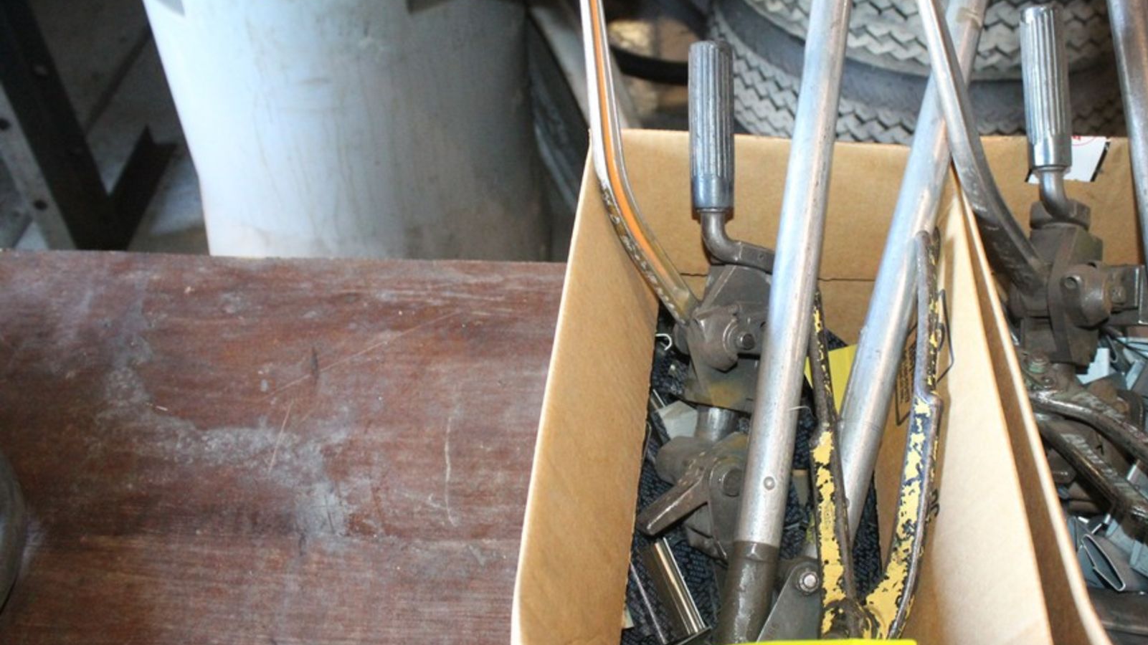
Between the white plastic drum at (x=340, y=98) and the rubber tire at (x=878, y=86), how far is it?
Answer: Roughly 2.0 ft
